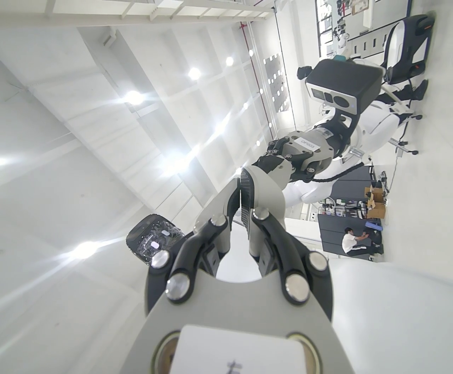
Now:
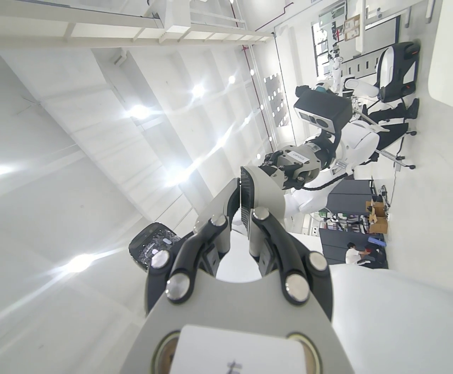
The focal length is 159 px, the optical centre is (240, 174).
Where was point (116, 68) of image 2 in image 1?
[106, 49]
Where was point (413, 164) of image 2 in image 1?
[416, 149]
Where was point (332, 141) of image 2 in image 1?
[347, 125]
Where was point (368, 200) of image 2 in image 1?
[368, 186]
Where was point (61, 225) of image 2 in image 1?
[63, 214]
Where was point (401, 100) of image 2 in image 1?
[408, 82]
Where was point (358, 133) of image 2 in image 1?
[376, 116]
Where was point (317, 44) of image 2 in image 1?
[320, 20]
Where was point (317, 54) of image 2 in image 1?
[321, 31]
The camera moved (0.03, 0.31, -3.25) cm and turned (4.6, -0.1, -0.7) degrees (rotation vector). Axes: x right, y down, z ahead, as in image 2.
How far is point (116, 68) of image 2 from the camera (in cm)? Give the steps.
Match in image 1: (106, 49)
Lens distortion: small
With the camera's turn undone = (106, 49) rotated by (-4.6, 0.1, 0.7) degrees = (115, 67)
Shift in x = 115 − 116 = -1 px, too small to triangulate
Depth ≈ 395.3 cm
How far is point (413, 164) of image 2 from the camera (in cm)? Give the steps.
Match in image 1: (416, 149)
Lens distortion: small
With the camera's turn undone = (416, 149) rotated by (-4.6, 0.1, 0.7) degrees = (415, 164)
Shift in x = 415 − 413 = 2 px, too small to triangulate
Depth ≈ 224.5 cm
